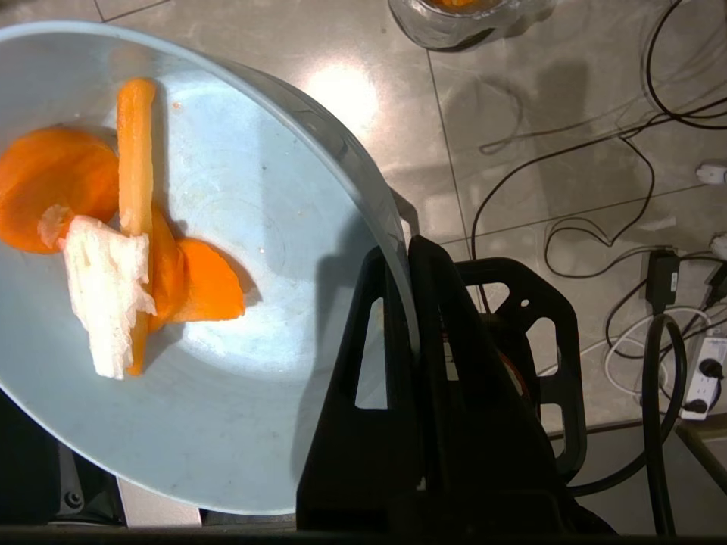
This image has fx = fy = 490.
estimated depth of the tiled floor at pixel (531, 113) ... 38.2 inches
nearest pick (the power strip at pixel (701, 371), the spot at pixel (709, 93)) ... the spot at pixel (709, 93)
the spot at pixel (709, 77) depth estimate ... 36.4 inches
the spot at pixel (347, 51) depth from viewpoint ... 37.5 inches
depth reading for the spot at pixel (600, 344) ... 44.5 inches
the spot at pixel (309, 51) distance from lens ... 37.7 inches
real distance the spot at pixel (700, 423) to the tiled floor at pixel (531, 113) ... 33.4 inches
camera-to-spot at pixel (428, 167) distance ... 40.0 inches
